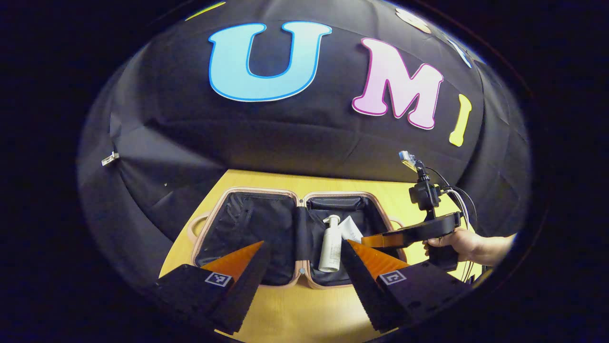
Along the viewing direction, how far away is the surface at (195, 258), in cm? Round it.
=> ~20 centimetres.
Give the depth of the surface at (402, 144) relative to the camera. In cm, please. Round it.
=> ~45 centimetres.
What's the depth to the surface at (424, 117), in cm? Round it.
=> ~37 centimetres.
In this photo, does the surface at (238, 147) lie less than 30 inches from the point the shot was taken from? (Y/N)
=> Y.
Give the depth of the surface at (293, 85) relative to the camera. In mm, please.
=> ~314 millimetres.
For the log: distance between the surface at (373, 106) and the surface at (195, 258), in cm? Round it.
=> ~60 centimetres.
